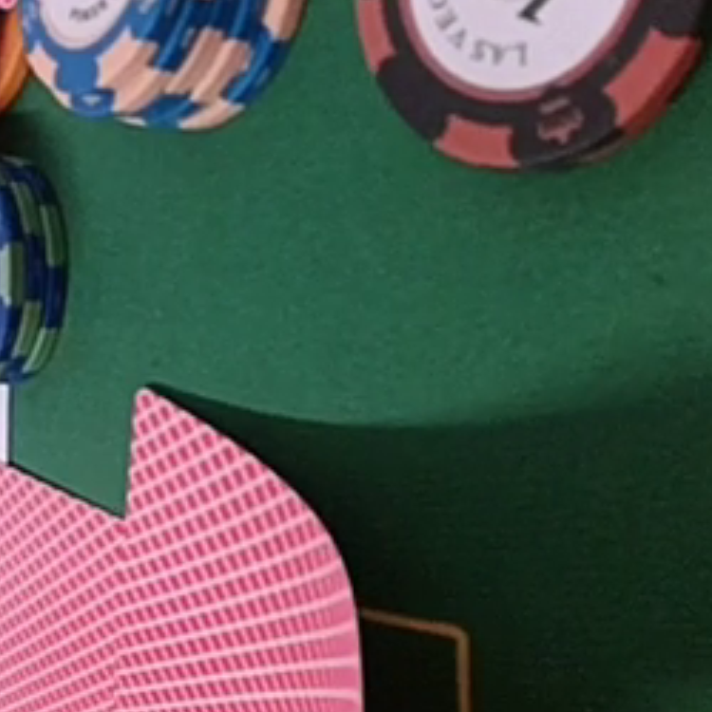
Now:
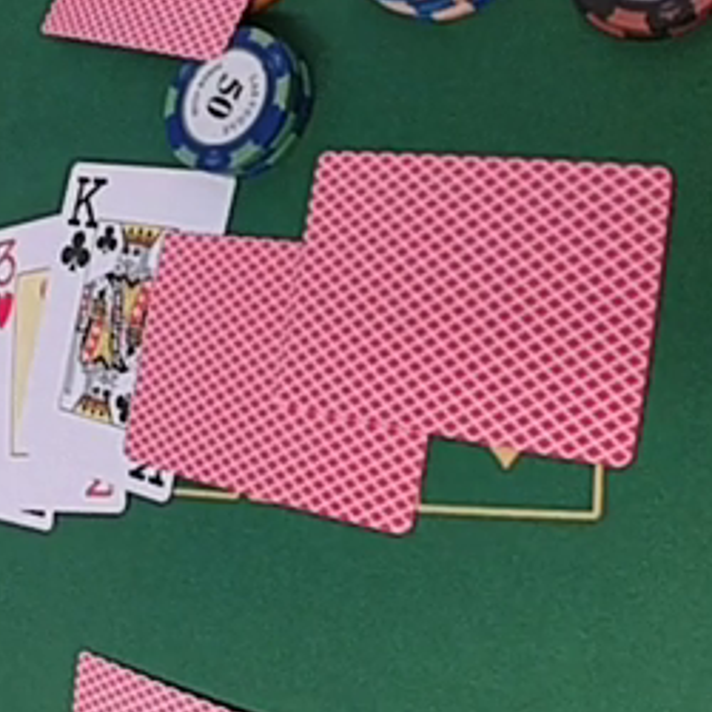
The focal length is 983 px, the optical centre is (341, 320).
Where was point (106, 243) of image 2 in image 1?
out of view
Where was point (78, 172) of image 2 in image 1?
out of view
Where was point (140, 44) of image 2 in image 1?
out of view
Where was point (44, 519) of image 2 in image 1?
out of view
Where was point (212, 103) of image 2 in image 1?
out of view
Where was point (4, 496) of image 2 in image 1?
out of view
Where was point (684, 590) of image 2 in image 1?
out of view
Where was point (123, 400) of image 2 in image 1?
out of view
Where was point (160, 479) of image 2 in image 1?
out of view
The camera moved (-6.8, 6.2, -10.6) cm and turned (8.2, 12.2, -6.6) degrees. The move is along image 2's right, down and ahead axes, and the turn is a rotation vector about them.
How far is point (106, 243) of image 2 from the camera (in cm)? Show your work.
Same point in image 1: out of view, so can't triangulate
Depth ≈ 27.5 cm
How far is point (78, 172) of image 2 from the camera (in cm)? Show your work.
Same point in image 1: out of view, so can't triangulate
Depth ≈ 28.5 cm
